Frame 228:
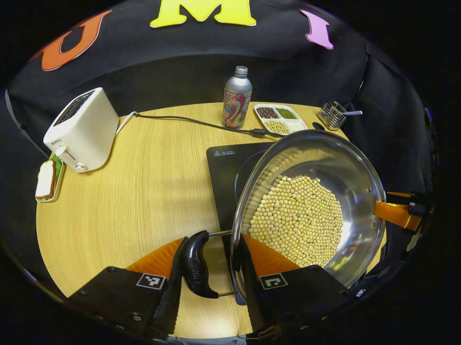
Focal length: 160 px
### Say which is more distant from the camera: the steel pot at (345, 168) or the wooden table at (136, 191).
wooden table

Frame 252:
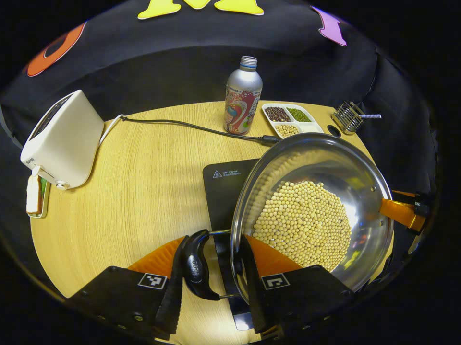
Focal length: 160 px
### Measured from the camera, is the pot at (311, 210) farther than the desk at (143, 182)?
no

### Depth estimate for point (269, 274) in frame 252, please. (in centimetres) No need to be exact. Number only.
7

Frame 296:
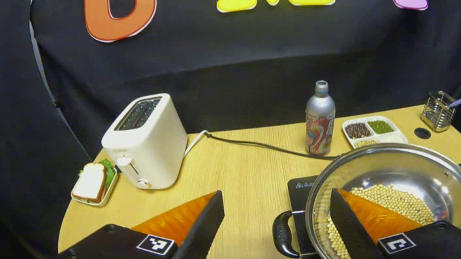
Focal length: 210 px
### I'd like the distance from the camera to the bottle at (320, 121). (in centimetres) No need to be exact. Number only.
38

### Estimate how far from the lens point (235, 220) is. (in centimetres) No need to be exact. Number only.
33

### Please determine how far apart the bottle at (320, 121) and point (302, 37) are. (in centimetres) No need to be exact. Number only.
27

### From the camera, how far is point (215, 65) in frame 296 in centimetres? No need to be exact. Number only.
54

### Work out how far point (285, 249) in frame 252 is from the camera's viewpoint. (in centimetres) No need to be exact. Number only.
16

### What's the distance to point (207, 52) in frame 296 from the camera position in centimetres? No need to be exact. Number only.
52

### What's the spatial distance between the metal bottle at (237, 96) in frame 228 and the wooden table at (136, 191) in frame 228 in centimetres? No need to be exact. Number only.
27

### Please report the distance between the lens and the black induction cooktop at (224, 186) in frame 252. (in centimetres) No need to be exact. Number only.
23

